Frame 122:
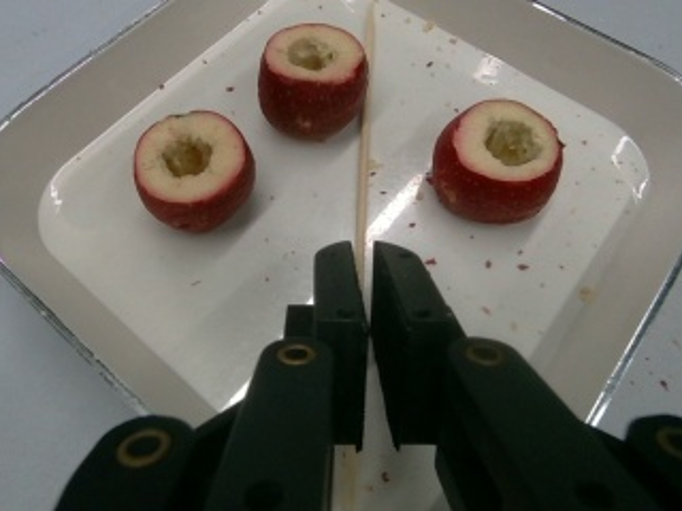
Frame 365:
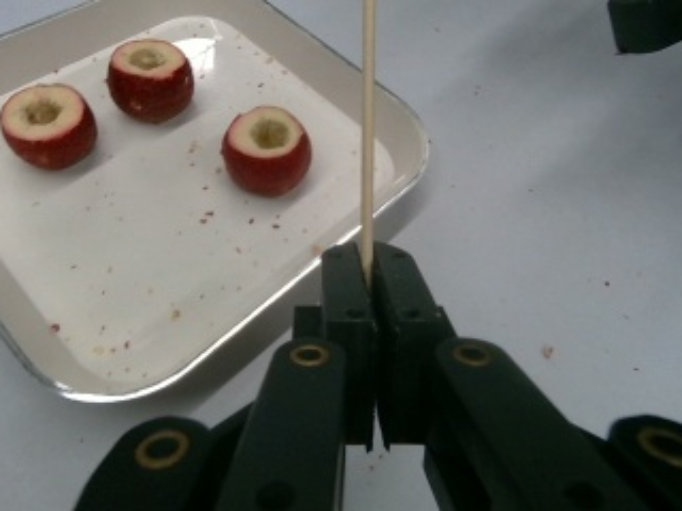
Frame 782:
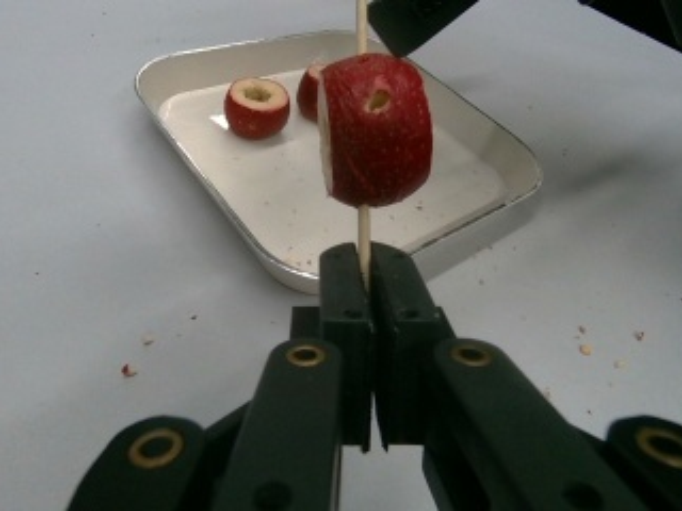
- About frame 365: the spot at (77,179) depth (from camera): 15.9 cm
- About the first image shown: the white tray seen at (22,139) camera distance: 11.6 cm
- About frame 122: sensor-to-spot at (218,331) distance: 11.0 cm
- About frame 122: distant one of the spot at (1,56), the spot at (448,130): the spot at (1,56)
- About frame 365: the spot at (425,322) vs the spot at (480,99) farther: the spot at (480,99)
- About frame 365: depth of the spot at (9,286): 13.6 cm
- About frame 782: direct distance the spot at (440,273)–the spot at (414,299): 10.9 cm
